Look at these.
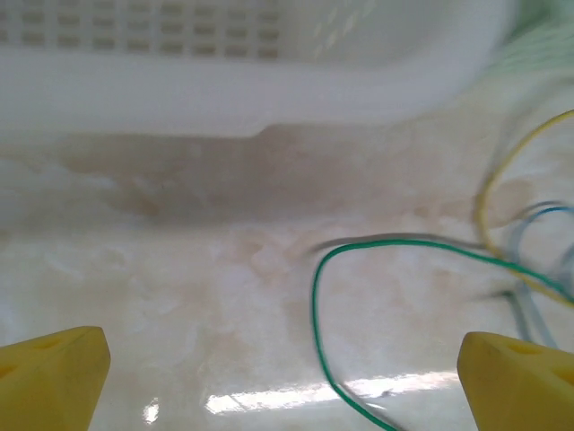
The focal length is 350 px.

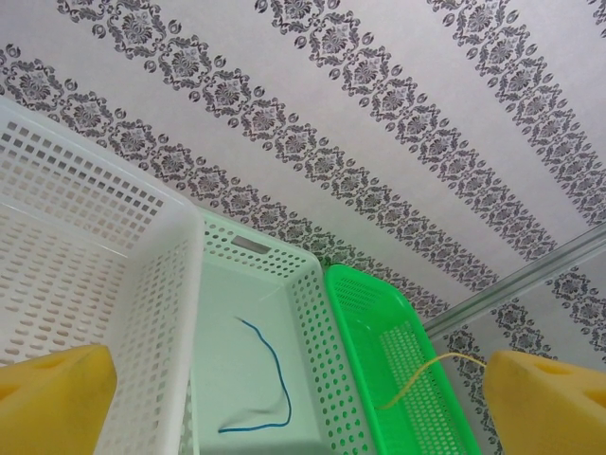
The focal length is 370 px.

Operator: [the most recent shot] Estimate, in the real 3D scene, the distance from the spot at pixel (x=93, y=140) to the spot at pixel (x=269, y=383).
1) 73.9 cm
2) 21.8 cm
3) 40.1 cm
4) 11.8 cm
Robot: 3) 40.1 cm
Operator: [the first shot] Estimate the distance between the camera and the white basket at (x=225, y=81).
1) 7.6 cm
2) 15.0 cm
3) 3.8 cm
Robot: 1) 7.6 cm
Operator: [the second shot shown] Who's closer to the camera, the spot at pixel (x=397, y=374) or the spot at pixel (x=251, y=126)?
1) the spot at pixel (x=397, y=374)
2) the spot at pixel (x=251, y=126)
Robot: 2) the spot at pixel (x=251, y=126)
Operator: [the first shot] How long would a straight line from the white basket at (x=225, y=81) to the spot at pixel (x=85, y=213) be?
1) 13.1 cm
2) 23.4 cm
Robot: 1) 13.1 cm
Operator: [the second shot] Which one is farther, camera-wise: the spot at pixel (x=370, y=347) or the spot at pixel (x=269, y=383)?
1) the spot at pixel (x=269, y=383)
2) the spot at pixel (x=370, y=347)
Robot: 2) the spot at pixel (x=370, y=347)
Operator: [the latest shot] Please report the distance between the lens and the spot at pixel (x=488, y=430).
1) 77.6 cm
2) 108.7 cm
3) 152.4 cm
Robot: 1) 77.6 cm
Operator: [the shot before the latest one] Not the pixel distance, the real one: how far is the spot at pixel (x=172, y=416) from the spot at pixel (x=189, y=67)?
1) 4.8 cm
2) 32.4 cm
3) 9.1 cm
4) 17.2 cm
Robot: 4) 17.2 cm
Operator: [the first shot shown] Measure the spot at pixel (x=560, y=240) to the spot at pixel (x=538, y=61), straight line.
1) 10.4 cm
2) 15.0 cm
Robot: 1) 10.4 cm
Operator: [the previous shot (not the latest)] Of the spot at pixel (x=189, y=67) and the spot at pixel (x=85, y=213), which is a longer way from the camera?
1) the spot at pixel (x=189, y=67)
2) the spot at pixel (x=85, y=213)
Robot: 2) the spot at pixel (x=85, y=213)
